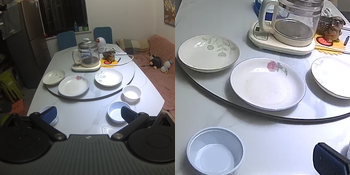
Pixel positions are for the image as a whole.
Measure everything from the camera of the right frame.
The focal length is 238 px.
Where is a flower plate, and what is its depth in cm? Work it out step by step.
Position in the image: (267, 83)
Opposite edges: (229, 77), (305, 92)
Size in pixels = √((305 − 229)² + (92 − 77)²) = 77 px
Physical size ≈ 20.8 cm
Distance from the camera = focal length × physical size ÷ size in pixels = 238 × 20.8 ÷ 77 = 64.3 cm
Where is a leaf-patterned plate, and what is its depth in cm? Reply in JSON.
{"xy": [208, 53], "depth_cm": 78.2}
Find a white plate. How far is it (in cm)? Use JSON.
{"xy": [338, 77], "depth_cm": 75.6}
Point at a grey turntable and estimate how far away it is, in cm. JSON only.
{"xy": [343, 113], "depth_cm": 63.9}
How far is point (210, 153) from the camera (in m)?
0.536
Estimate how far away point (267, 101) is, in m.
0.626
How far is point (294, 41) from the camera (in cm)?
77.9
